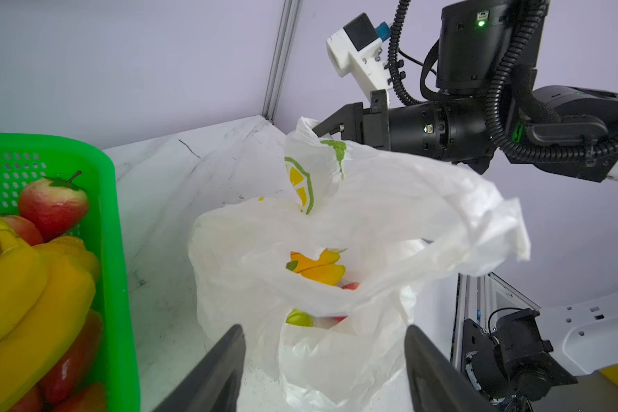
In a horizontally flipped, selfie-style version of this photo, is the red strawberry at x=54, y=203 on the left or right? Answer: Right.
If I poke the red strawberry at x=54, y=203 on its left side, will it slide toward the centre of the photo? Answer: Yes.
Would you be wrong to say the bright green perforated plastic basket at x=77, y=157 is in neither the centre nor the left of the picture? Answer: Yes.
